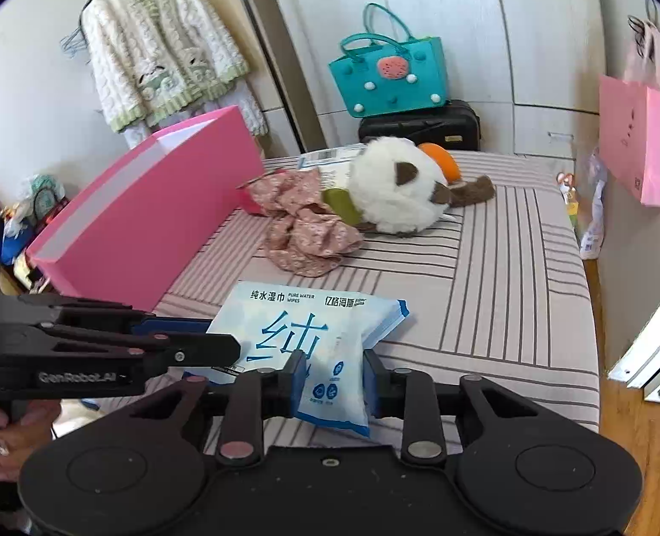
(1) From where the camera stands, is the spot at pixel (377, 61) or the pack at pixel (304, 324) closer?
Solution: The closer one is the pack at pixel (304, 324).
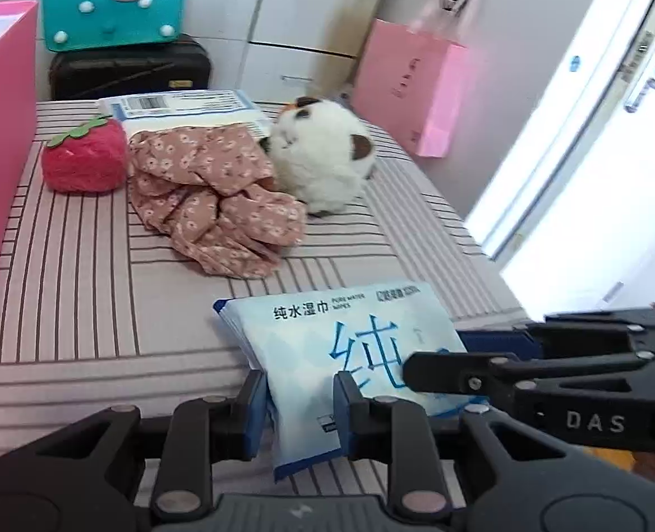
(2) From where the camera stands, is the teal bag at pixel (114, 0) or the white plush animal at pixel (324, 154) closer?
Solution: The closer one is the white plush animal.
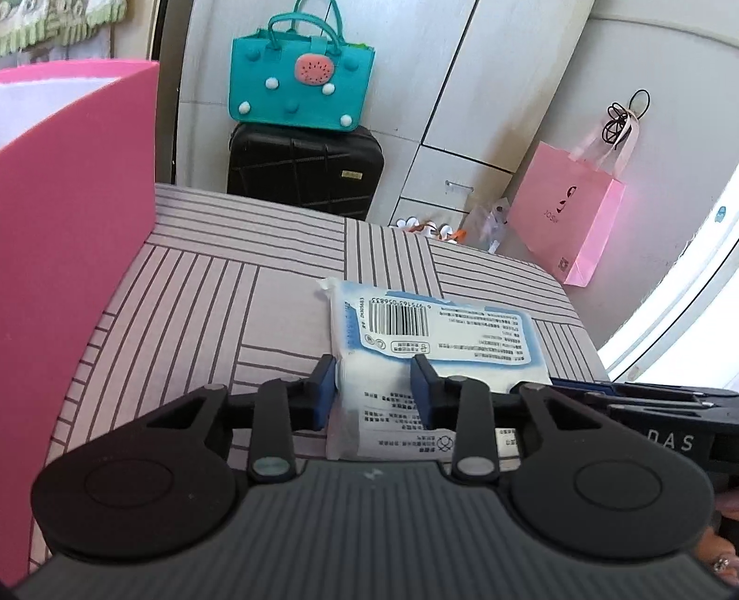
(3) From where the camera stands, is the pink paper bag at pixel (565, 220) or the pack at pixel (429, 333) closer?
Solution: The closer one is the pack.
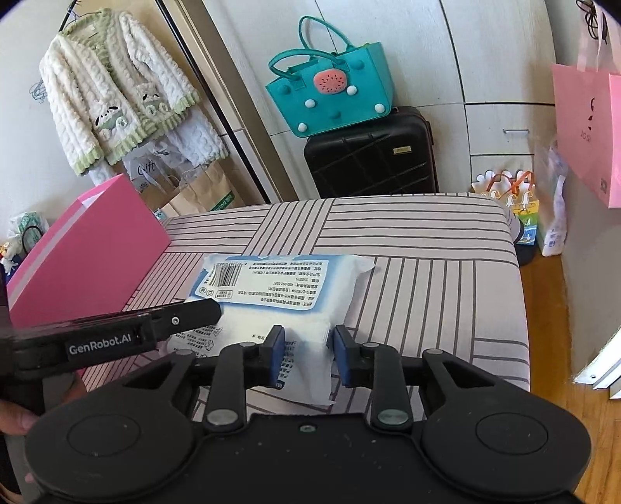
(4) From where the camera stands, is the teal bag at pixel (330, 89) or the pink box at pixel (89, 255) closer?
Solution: The closer one is the pink box.
